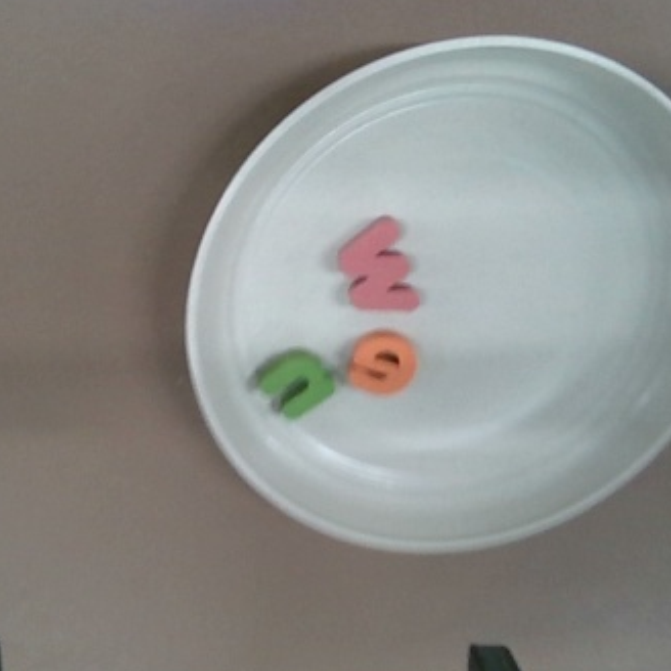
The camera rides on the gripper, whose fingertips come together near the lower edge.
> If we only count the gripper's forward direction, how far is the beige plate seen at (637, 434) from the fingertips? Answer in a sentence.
Along the tool axis, the beige plate seen at (637, 434) sits beyond the tool tip by 0.157 metres.
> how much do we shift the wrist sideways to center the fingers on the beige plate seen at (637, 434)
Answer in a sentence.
Centering the tool tip on the beige plate seen at (637, 434) calls for a sideways translation of 0.151 metres right.
